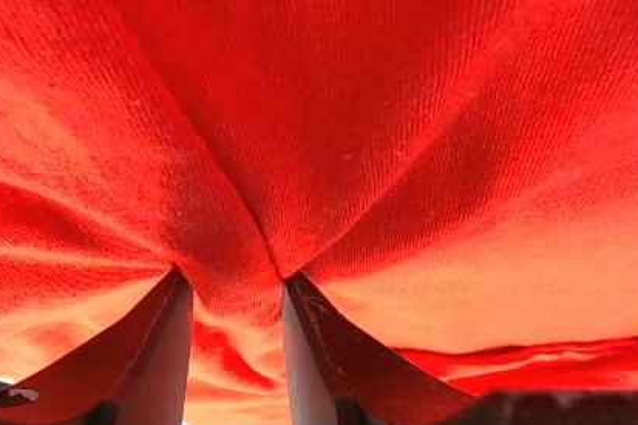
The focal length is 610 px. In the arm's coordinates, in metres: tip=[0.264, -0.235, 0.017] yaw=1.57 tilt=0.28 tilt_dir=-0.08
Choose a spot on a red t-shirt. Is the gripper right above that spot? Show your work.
Red t-shirt: pixel (283, 28)
Where the gripper would land: (232, 277)
Offset right in the image ≈ 0.008 m
Offset up in the image ≈ 0.078 m
Image right, in the arm's axes = (cos(yaw), sin(yaw)) = (cos(1.57), sin(1.57)) = (0.001, 1.000)
Image up, in the arm's axes = (-sin(yaw), cos(yaw)) = (-1.000, 0.001)
Move = offset right × image right + offset up × image up = 0.008 × (0.001, 1.000) + 0.078 × (-1.000, 0.001) = (-0.078, 0.008) m
New position = tip + move = (0.264, -0.235) + (-0.078, 0.008) = (0.186, -0.227) m
Distance to move = √((-0.078)² + 0.008²) = 0.078 m
Lined up (within 0.02 m)? 0.078 ≥ 0.02, so no
